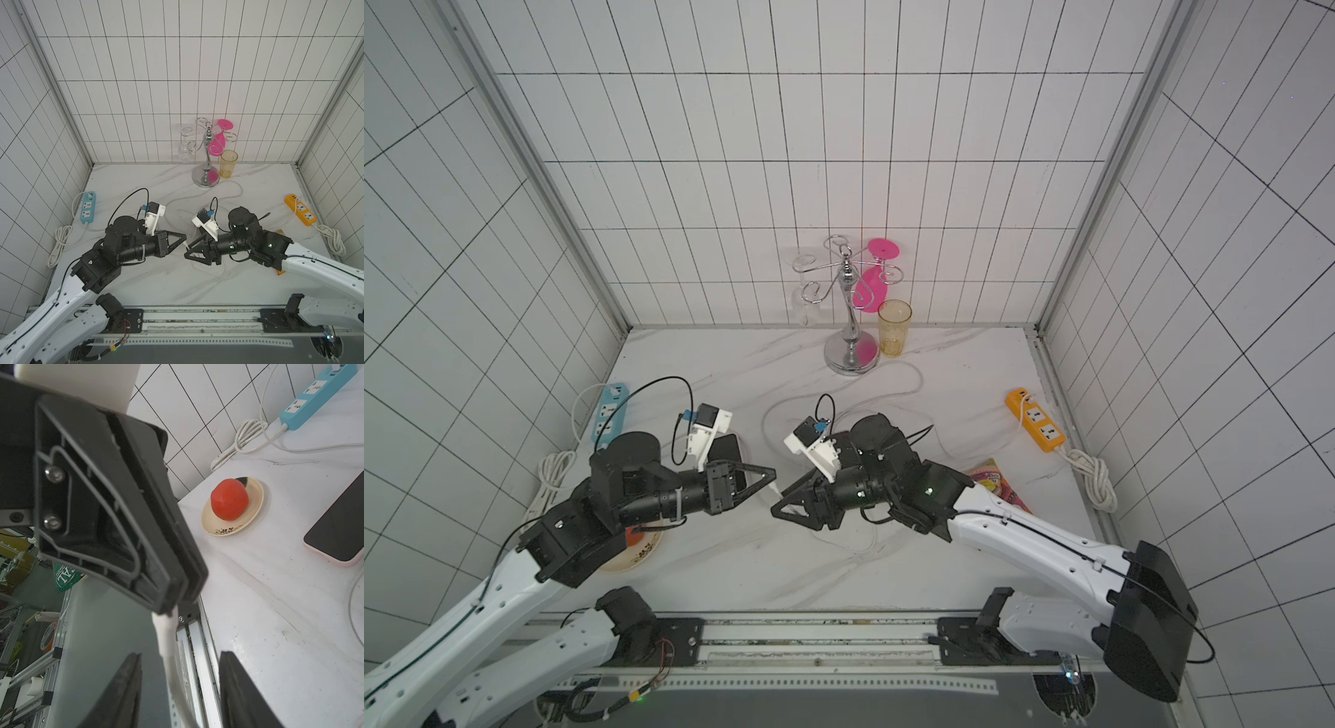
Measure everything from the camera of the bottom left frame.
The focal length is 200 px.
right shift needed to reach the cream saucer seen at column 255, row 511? yes
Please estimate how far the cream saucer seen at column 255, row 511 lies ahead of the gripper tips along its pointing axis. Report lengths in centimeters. 33.6 centimeters from the fingertips.
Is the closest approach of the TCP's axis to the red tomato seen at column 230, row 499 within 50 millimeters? no
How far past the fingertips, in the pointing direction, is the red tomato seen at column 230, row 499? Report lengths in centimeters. About 34.5 centimeters along the axis.
